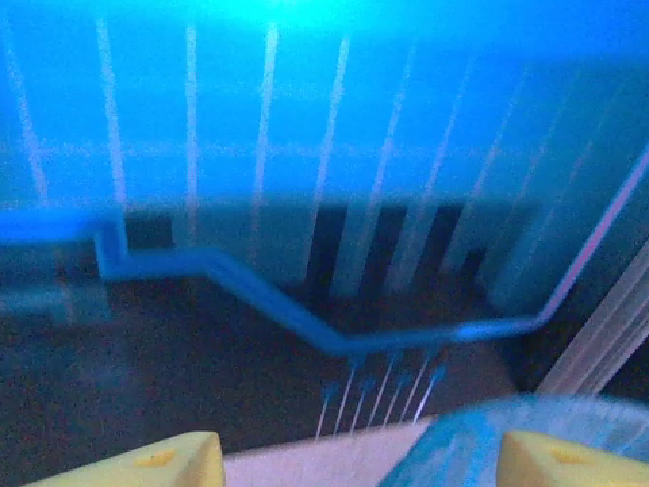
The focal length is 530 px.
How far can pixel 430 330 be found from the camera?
1.500 ft

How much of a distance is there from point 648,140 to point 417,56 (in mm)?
202

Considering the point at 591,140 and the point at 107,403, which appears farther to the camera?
the point at 107,403

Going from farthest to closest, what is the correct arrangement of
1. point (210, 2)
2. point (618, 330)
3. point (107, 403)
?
1. point (618, 330)
2. point (107, 403)
3. point (210, 2)

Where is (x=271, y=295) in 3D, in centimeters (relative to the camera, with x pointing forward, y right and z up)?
(37.5, -3.7, -3.7)

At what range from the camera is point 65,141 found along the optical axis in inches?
10.49

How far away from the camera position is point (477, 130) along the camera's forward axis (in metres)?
0.33

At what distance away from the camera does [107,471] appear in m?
0.07

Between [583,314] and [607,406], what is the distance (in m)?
0.27

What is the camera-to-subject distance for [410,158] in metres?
0.33

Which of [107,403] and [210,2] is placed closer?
[210,2]

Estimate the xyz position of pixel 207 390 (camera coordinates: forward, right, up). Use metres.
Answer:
(0.428, -0.094, -0.118)

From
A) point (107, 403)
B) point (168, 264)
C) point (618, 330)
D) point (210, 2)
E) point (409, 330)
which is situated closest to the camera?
point (210, 2)

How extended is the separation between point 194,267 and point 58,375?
0.429ft

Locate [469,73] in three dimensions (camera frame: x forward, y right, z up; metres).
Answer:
(0.297, 0.082, 0.096)

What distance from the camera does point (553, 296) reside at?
47.2 centimetres

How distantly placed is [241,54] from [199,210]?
9.5cm

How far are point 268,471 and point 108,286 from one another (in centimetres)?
26.4

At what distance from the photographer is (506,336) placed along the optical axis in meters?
0.50

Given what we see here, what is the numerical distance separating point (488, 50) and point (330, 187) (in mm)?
119

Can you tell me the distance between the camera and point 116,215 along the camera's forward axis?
0.30 m

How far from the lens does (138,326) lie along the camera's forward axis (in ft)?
1.19

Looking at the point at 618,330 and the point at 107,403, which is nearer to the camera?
the point at 107,403
